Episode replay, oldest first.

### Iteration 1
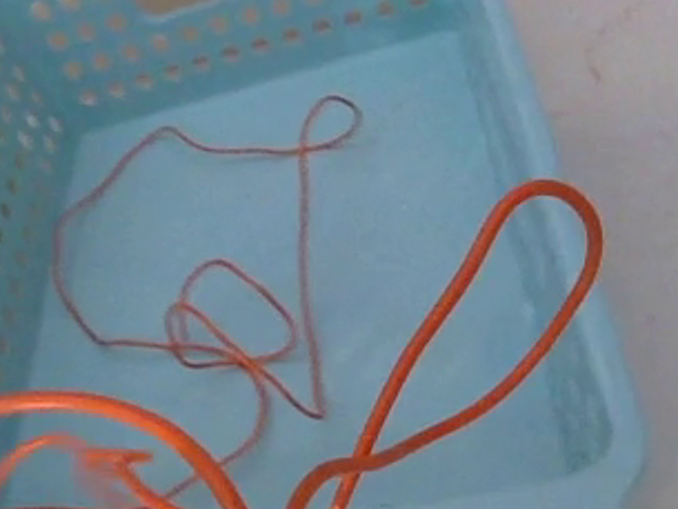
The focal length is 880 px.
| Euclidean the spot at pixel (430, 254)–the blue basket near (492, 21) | 8.8cm |
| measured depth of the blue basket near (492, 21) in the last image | 26.6cm |

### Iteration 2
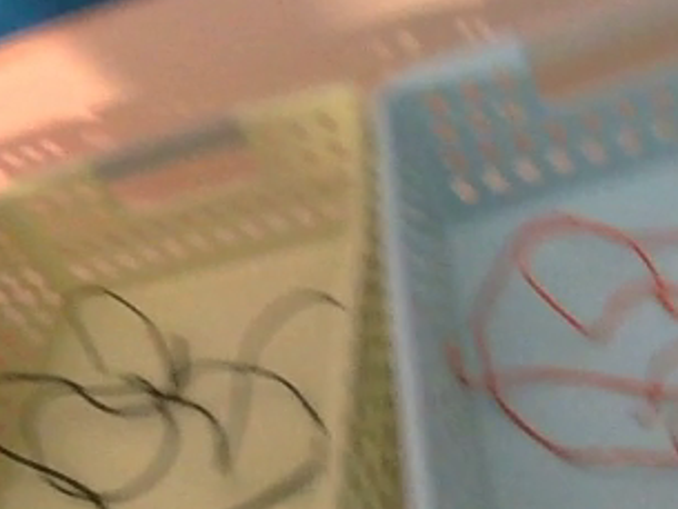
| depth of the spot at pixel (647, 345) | 33.3cm |
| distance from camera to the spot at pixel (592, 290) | 36.2cm |
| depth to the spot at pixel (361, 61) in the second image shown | 46.0cm |
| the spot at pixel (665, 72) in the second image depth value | 37.4cm |
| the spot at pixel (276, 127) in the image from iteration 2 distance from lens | 40.6cm |
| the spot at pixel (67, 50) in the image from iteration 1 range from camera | 39.4cm |
